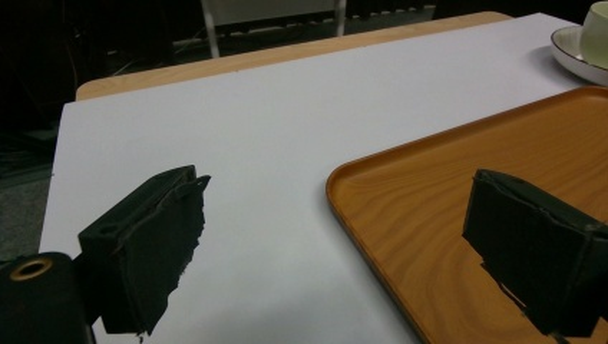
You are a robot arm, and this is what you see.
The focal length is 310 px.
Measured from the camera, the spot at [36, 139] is 1.18 m away.
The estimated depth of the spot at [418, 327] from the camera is 0.17 m.
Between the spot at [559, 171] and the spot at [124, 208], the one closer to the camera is the spot at [124, 208].
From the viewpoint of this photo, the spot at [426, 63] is 0.42 m away.
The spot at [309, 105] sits 0.35 m from the camera.
